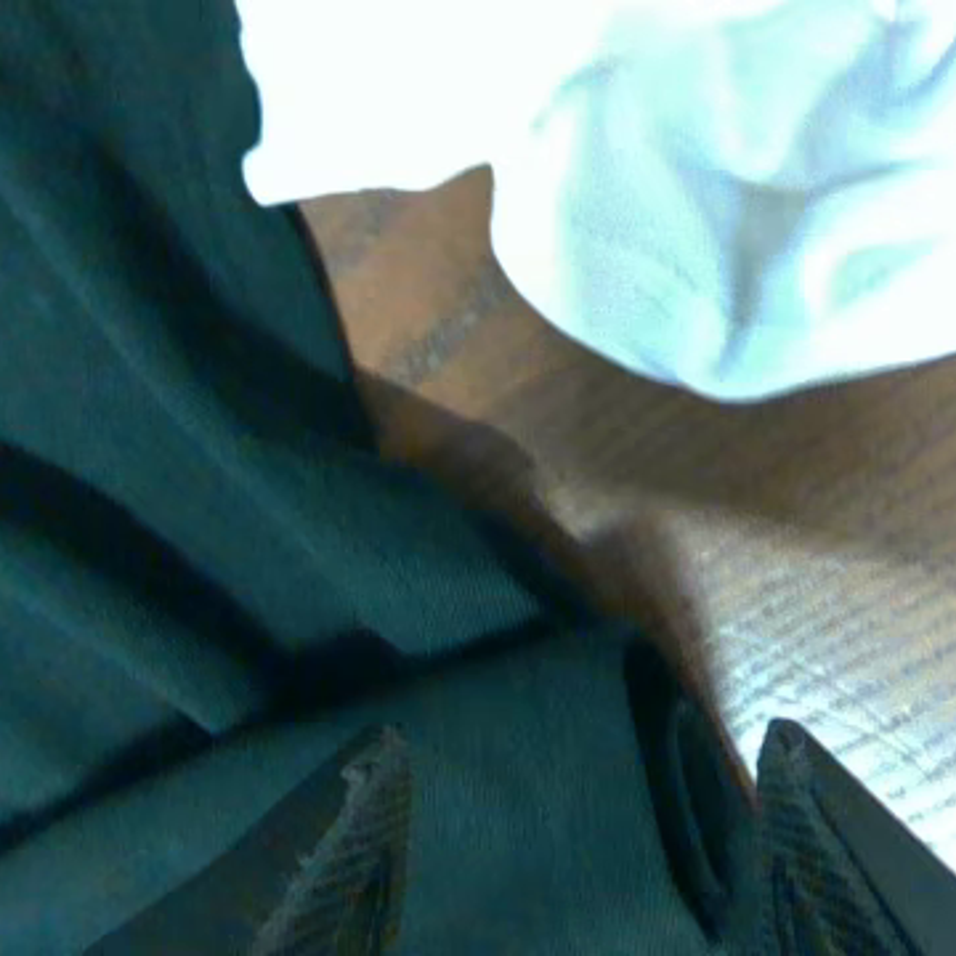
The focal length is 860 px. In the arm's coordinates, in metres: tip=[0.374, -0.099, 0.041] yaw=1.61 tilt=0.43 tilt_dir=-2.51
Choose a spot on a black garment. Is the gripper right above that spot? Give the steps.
Black garment: pixel (128, 620)
Spot straight below the gripper: (657, 669)
Error right in the picture ≈ -0.105 m
Error up in the picture ≈ 0.001 m
Picture right, in the arm's axes = (cos(yaw), sin(yaw)) = (cos(1.61), sin(1.61)) = (-0.039, 0.999)
Picture up, in the arm's axes = (-sin(yaw), cos(yaw)) = (-0.999, -0.039)
Move = error right · picture right + error up · picture up = -0.105 · (-0.039, 0.999) + 0.001 · (-0.999, -0.039) = (0.003, -0.105) m
New position = tip + move = (0.374, -0.099) + (0.003, -0.105) = (0.377, -0.204) m
Distance to move = √(0.003² + (-0.105)²) = 0.105 m
Lined up (within 0.02 m)? 0.105 ≥ 0.02, so no
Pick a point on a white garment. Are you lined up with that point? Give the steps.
White garment: pixel (832, 184)
Spot straight below the gripper: (657, 669)
Error right in the picture ≈ 0.025 m
Error up in the picture ≈ 0.074 m
Picture right, in the arm's axes = (cos(yaw), sin(yaw)) = (cos(1.61), sin(1.61)) = (-0.039, 0.999)
Picture up, in the arm's axes = (-sin(yaw), cos(yaw)) = (-0.999, -0.039)
Move = error right · picture right + error up · picture up = 0.025 · (-0.039, 0.999) + 0.074 · (-0.999, -0.039) = (-0.075, 0.022) m
New position = tip + move = (0.374, -0.099) + (-0.075, 0.022) = (0.299, -0.077) m
Distance to move = √((-0.075)² + 0.022²) = 0.078 m
Lined up (within 0.02 m)? 0.078 ≥ 0.02, so no
